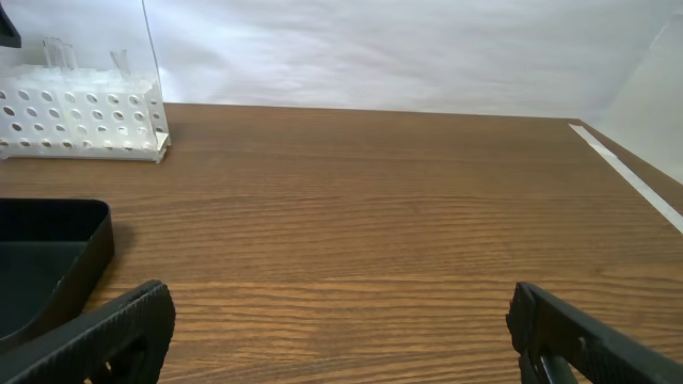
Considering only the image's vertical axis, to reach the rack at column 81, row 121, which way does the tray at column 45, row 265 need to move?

up

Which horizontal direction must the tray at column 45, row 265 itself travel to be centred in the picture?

right

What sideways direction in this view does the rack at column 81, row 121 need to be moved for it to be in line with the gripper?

right

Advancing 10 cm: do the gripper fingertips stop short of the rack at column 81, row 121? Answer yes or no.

yes

